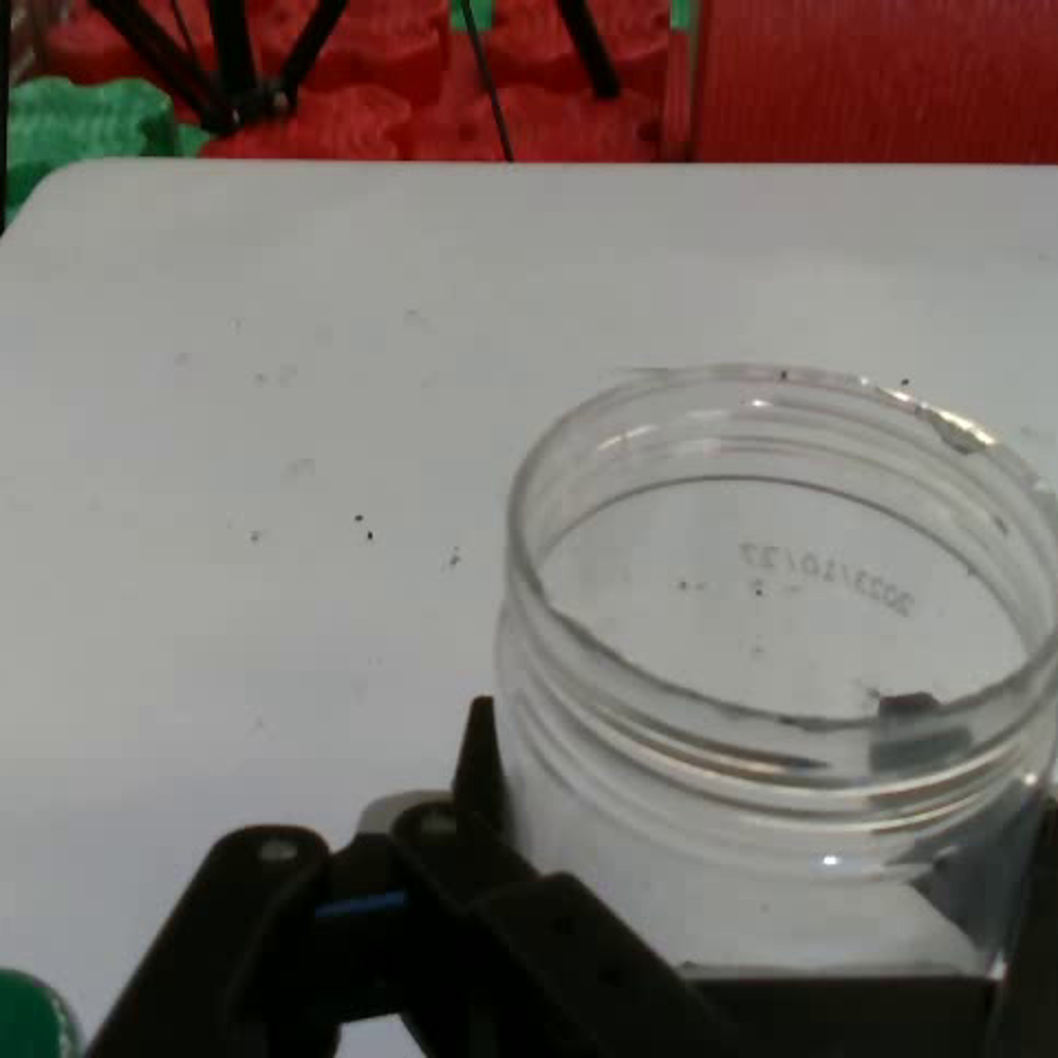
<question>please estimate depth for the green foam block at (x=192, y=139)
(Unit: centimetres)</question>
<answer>85.5 centimeters</answer>
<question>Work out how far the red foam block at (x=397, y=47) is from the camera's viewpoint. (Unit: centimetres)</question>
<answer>89.8 centimeters</answer>
